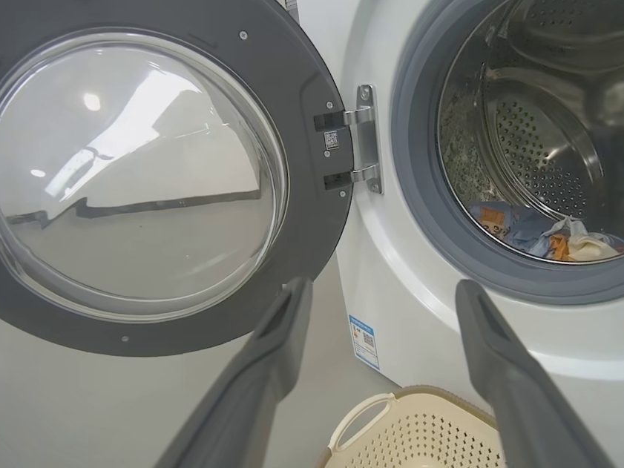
closer to camera: the point at 576,336 or the point at 422,357?

The point at 576,336.

what is distance of the point at 431,176 to the camera
I need it in mm.

451 mm.

the depth at the point at 403,211? I need it in mm.

466 mm.

Out of the point at 93,10 and the point at 591,54, which is closer in?

The point at 93,10.

How far does the camera sit from the point at 200,246? I need it in mm.

431 mm.

